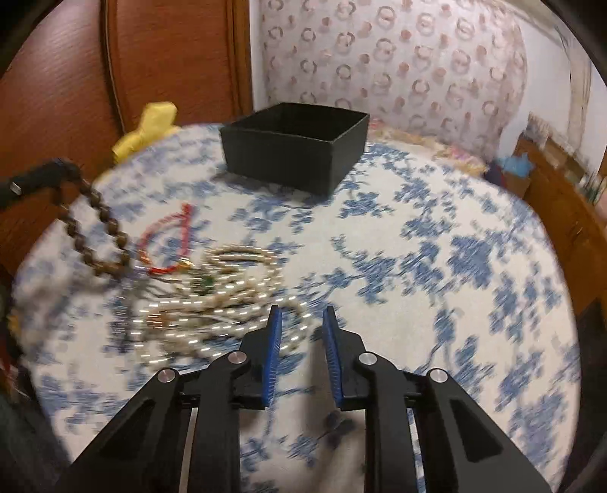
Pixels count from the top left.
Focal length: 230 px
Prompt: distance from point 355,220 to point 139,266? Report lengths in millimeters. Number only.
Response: 187

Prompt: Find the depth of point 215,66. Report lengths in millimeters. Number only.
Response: 839

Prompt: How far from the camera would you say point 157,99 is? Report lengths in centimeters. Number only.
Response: 65.9

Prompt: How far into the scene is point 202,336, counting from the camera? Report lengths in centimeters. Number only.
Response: 12.3

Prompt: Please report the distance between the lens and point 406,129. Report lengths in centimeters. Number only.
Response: 165.2

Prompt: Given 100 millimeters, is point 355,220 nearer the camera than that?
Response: no

